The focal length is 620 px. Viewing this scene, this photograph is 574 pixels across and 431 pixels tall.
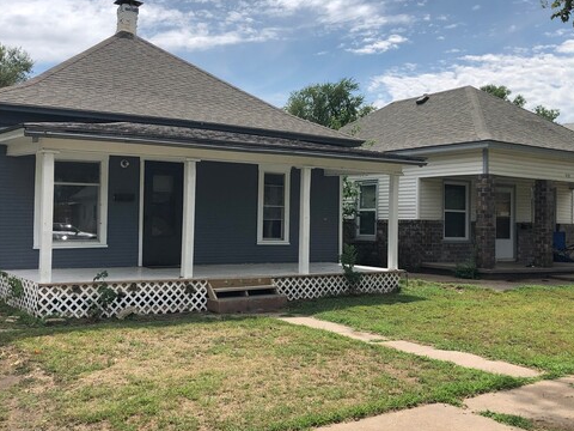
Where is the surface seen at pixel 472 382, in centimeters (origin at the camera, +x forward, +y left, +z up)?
(590, -176, -158)

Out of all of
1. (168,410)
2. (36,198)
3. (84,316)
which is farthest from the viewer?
(36,198)

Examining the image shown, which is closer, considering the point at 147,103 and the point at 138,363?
the point at 138,363

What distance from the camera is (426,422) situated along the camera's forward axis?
4.79 metres

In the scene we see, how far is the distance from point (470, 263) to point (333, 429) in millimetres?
11943

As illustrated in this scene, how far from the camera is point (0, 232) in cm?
1053

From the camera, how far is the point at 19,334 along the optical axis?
758cm

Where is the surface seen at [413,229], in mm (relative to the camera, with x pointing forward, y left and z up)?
(17184, -3491, -379)

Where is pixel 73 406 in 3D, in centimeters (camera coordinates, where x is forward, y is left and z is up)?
(488, 170, -152)

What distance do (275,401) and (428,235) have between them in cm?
1266

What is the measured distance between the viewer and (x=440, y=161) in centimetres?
1658

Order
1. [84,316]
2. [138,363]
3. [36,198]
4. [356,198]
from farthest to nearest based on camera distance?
1. [356,198]
2. [36,198]
3. [84,316]
4. [138,363]

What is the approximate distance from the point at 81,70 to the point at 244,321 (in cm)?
678

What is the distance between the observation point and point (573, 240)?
21.5 m

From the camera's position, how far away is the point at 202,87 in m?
13.9

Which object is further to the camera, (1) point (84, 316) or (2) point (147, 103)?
(2) point (147, 103)

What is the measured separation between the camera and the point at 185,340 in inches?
295

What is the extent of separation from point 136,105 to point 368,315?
5.96 m

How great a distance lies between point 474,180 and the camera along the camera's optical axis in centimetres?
1774

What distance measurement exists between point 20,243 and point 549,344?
8572mm

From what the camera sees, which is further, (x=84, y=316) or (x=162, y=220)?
(x=162, y=220)

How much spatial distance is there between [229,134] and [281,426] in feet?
25.5

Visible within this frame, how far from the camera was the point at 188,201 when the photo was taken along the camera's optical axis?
997 centimetres
